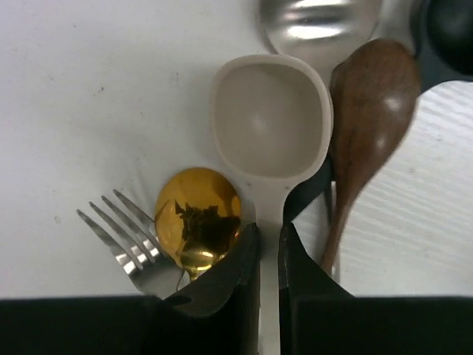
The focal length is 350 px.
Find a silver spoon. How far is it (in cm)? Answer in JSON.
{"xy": [321, 5], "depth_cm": 13.0}
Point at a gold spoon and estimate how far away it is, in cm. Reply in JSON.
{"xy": [198, 215], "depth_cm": 16.5}
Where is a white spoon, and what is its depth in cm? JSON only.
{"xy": [270, 116], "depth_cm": 14.9}
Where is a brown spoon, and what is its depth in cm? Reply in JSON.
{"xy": [373, 103], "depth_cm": 13.1}
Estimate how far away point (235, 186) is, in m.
0.166
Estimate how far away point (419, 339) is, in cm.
3.1
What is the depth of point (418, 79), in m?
0.129
